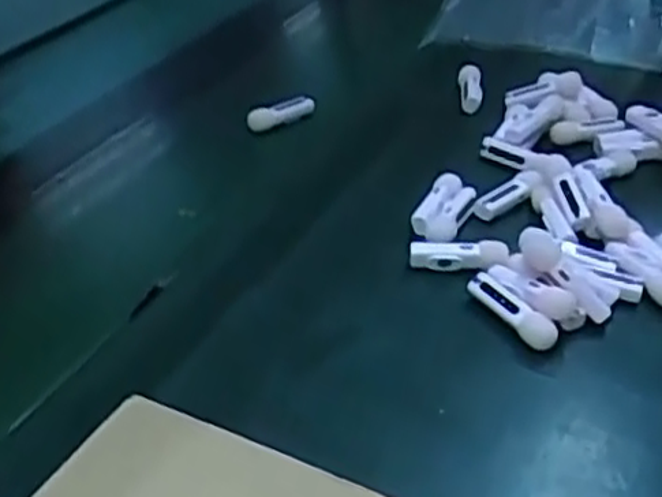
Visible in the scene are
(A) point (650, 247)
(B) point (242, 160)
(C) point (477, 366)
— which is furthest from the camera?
(B) point (242, 160)

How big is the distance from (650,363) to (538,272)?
84mm

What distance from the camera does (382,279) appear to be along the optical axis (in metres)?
0.558

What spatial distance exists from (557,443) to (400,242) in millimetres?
173

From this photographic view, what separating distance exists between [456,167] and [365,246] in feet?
0.612

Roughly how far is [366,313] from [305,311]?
0.131ft

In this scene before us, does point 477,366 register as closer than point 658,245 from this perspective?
Yes

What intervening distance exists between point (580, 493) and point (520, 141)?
335mm

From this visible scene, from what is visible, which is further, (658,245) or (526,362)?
(658,245)

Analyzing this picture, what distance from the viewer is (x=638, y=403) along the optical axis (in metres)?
0.493

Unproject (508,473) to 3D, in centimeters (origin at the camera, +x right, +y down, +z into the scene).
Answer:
(9.0, 11.4, 44.0)

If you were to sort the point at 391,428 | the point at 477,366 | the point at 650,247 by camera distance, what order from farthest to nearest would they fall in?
the point at 650,247
the point at 477,366
the point at 391,428

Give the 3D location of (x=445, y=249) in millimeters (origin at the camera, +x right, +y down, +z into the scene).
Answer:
(75, 0, 570)

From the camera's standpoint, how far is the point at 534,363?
0.510 meters

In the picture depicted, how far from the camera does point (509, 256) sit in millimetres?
563

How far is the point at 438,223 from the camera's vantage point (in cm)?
59.9

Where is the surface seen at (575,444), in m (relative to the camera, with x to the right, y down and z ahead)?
(0.130, 0.104, 0.465)

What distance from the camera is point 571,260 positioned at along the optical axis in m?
0.540

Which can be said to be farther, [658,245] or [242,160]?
[242,160]

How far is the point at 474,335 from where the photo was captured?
525 mm

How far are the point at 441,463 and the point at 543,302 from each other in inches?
5.21

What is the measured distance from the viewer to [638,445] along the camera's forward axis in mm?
466

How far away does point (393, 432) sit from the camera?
1.479ft
